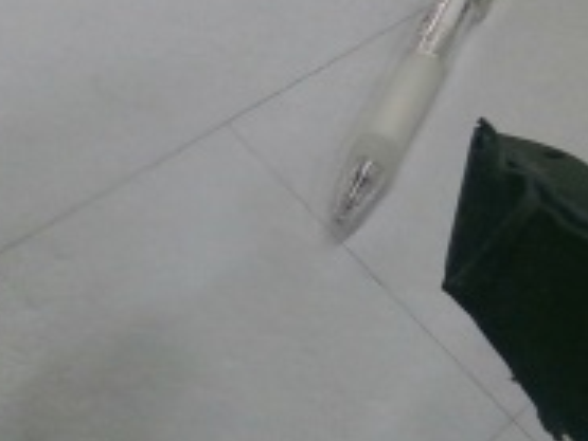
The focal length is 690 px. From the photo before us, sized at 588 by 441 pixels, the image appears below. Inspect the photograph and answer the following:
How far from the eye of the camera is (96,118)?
0.166 meters

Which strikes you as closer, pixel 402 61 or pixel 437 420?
pixel 437 420

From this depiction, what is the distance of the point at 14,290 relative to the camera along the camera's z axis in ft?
0.453

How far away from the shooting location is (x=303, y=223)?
16.4cm

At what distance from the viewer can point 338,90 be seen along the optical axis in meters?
0.187

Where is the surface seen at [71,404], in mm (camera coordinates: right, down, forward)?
(-43, 36, 129)

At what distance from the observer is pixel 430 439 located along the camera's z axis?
5.64 inches

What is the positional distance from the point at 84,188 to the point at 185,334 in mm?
42

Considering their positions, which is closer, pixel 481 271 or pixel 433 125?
pixel 481 271

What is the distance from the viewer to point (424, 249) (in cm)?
16.7

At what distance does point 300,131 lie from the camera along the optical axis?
0.583 feet

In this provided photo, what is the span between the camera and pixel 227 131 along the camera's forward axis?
0.173 metres

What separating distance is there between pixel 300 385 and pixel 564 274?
6.8cm

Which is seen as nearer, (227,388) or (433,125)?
(227,388)

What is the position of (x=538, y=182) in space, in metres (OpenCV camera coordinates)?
(0.030, -0.005, 0.094)

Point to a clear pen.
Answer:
(433,55)

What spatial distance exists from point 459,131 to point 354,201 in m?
0.039
